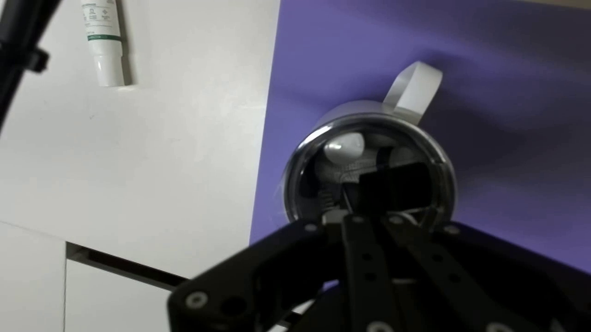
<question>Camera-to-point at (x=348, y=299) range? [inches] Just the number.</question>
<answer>3</answer>
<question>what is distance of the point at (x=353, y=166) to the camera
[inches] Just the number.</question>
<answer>7</answer>
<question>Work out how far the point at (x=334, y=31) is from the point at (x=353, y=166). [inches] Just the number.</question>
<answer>5</answer>
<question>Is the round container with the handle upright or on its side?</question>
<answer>It's upright.</answer>
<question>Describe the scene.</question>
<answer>A black gripper reaches over a round, metallic-rimmed container with a white handle, which stands on a purple surface. To the left is a whitish surface with a white tube near the top, and part of a dark object shows at the upper left edge.</answer>
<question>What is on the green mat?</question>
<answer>The mat is purple, not green; a round container with a handle is on it.</answer>
